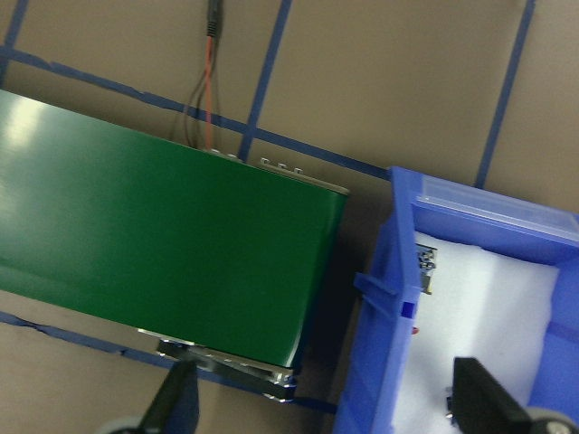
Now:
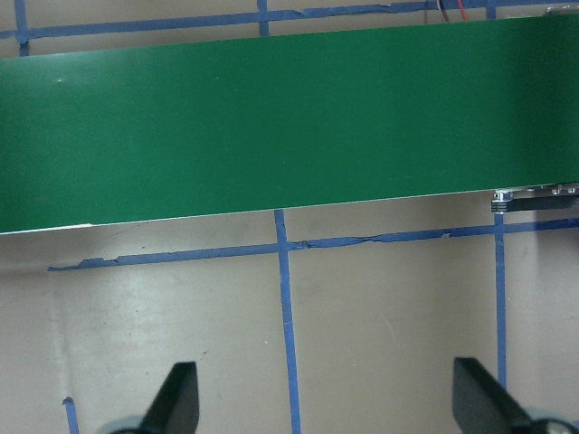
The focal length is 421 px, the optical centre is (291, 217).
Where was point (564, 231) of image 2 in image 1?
[252, 396]
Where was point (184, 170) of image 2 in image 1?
out of view
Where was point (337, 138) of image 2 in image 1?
out of view
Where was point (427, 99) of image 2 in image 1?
[89, 202]
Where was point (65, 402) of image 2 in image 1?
out of view
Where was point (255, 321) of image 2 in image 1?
out of view
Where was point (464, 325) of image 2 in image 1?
out of view
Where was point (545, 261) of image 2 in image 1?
[220, 421]
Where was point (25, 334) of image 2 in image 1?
out of view
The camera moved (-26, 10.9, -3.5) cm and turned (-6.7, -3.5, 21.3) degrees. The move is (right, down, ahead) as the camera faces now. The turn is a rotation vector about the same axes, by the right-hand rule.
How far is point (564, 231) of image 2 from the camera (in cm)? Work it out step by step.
Match in image 1: (252, 396)
Lens distortion: small
Corrected for the turn = (252, 396) rotated by (6.7, 3.5, -21.3) degrees = (334, 339)
Shift in x = 334 - 564 = -230 px
Pixels from centre = 334 - 291 = 43 px
Depth = (focal length * move right - pixels from centre * move ahead) / shift = (421 * (-26) - 43 * (-3.5)) / (-230) = (-10946 - (-150.5)) / (-230) = -10795.5 / (-230) = 46.9 cm
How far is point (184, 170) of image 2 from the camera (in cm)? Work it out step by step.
Match in image 1: out of view, so can't triangulate
Depth ≈ 36.9 cm
